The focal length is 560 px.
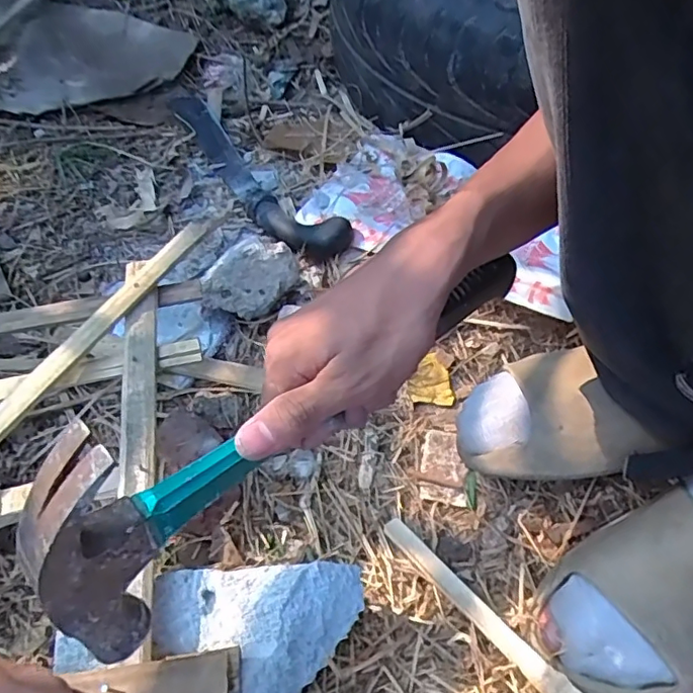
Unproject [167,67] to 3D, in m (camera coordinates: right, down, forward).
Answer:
(-0.269, -0.419, 0.837)

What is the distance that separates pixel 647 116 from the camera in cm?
20.0

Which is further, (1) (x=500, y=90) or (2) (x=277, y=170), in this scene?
(2) (x=277, y=170)

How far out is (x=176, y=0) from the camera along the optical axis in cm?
91.6

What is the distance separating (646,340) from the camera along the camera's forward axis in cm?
34.5

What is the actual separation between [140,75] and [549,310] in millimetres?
678

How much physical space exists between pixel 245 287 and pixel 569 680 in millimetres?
395

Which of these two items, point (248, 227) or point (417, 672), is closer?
point (417, 672)

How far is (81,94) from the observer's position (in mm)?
780

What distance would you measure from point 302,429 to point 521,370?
0.924ft

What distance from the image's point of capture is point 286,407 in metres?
0.27

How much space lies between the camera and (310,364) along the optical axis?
278mm

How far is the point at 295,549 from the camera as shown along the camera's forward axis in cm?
43.1

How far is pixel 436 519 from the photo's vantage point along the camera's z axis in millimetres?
461

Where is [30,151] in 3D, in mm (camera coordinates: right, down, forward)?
(-383, -237, 675)

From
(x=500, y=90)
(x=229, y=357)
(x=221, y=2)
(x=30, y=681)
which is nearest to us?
(x=30, y=681)

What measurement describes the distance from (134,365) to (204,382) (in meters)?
0.11

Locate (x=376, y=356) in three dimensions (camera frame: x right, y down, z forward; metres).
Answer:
(0.014, 0.005, 0.271)

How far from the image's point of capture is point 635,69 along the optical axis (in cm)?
18.0

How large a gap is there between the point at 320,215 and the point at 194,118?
10.08 inches

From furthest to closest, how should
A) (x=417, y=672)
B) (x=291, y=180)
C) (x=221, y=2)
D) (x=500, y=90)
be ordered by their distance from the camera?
(x=221, y=2) → (x=291, y=180) → (x=500, y=90) → (x=417, y=672)

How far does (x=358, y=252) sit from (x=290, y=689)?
40.0 centimetres
